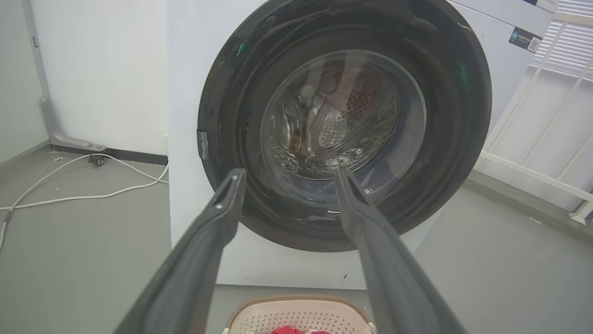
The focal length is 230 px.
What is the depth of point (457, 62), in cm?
34.4
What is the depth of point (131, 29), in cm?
82.3
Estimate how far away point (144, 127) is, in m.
1.03
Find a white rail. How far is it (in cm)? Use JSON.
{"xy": [533, 172], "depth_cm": 132.8}
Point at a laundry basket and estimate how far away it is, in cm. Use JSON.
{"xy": [296, 312], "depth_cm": 49.5}
